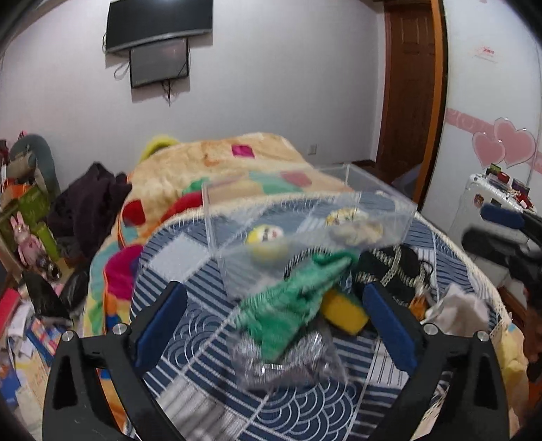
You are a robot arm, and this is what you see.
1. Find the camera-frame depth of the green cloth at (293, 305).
I'd estimate 5.8 inches.
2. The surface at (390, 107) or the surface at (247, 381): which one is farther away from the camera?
The surface at (390, 107) is the more distant one.
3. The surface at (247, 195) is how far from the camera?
Roughly 15.9 inches.
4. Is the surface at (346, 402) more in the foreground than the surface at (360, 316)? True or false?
true
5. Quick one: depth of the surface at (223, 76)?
It's about 48.9 inches away.
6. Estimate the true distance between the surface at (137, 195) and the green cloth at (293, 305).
I get 24.8 inches.
